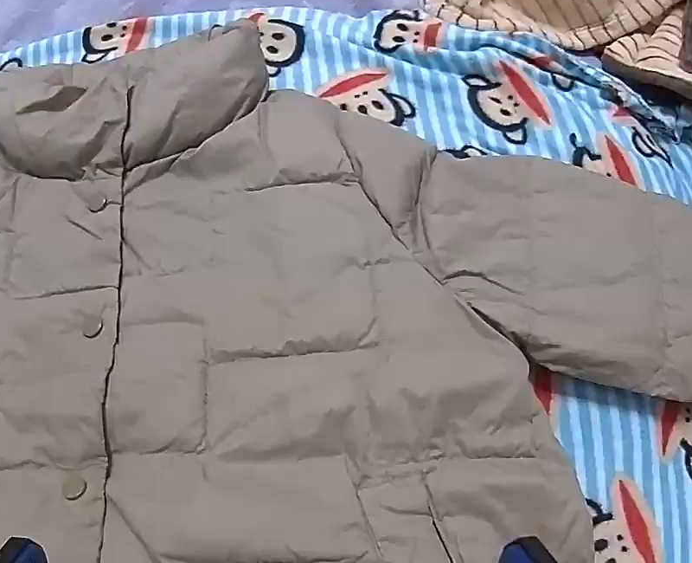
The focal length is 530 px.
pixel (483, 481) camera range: 27 cm
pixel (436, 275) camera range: 33 cm
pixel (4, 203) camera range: 35 cm
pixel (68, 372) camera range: 28 cm
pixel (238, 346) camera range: 30 cm
